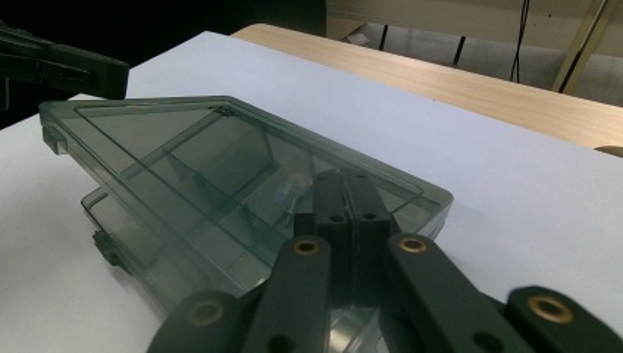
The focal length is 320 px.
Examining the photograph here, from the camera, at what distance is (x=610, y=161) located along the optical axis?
0.231 metres

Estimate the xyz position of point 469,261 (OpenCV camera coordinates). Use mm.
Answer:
(96, 52, 192)

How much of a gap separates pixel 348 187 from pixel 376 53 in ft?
1.264

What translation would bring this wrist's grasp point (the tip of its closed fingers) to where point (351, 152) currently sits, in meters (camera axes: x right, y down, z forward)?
(0.018, -0.022, 0.100)

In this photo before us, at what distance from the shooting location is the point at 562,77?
1188 mm

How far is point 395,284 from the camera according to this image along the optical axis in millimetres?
64

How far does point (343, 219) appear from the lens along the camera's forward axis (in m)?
0.082

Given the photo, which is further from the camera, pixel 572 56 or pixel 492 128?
pixel 572 56

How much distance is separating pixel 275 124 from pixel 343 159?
0.209ft

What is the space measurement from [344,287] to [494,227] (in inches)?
6.56

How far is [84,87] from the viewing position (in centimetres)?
18.8

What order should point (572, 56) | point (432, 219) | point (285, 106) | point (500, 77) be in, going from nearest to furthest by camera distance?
point (432, 219), point (285, 106), point (572, 56), point (500, 77)

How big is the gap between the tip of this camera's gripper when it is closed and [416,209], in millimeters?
80

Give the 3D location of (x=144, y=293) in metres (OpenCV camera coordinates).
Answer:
(-0.108, 0.076, 0.206)

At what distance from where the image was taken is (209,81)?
392mm

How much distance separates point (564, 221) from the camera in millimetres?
201

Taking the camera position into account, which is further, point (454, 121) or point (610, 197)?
point (454, 121)

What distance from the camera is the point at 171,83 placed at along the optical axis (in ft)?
1.325

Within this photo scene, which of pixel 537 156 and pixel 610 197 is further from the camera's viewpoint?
pixel 537 156

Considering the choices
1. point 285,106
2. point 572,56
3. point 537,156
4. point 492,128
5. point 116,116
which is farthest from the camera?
point 572,56

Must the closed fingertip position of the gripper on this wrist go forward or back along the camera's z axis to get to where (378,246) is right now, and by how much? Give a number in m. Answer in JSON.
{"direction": "back", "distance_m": 0.033}

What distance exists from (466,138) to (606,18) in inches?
47.57

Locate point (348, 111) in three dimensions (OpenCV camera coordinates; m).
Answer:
(0.037, -0.063, 0.312)

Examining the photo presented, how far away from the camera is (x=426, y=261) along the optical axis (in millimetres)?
64

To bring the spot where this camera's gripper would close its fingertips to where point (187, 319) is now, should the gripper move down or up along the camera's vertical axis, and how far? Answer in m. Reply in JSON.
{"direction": "down", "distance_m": 0.017}

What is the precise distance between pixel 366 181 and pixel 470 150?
0.614 ft

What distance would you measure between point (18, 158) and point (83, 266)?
0.196 metres
